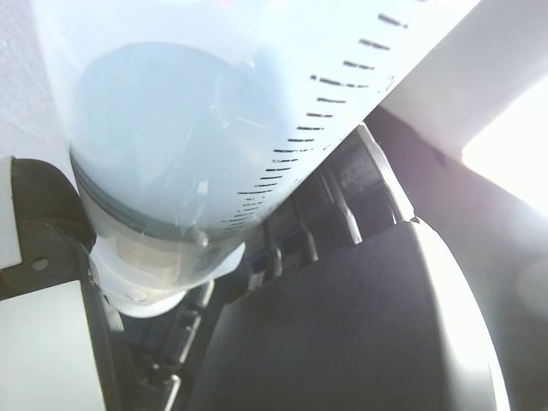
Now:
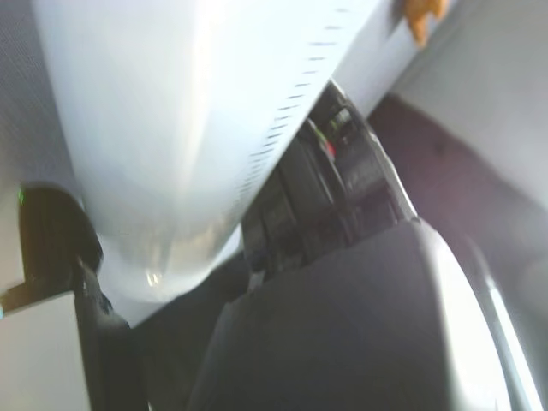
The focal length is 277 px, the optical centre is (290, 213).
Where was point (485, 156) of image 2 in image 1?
[392, 111]
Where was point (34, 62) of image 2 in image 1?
out of view
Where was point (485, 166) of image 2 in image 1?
[393, 121]
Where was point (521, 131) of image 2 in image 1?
[417, 85]
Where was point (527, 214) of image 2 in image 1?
[433, 159]
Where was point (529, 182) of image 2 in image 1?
[431, 131]
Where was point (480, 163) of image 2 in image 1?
[388, 118]
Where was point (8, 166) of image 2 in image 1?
out of view
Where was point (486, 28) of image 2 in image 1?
out of view
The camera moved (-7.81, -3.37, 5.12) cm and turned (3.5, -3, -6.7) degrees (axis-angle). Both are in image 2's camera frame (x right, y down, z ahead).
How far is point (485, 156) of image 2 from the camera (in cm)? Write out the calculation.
Same point in image 1: (392, 111)
Lens distortion: small
Corrected for the turn = (392, 111) rotated by (-3.5, 3, 6.7) degrees = (417, 141)
Disparity in x = 417 − 485 = -68 px
Pixels from centre = 417 − 290 = 127 px
Depth = (focal length × move right − pixels from centre × move ahead) / disparity = (277 × (-7.81) − 127 × 5.12) / (-68) = (-2163.37 − 650.24) / (-68) = -2813.61 / (-68) = 41.4 cm
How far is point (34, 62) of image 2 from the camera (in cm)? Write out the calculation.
Same point in image 1: out of view, so can't triangulate
Depth by eye ≈ 8.2 cm
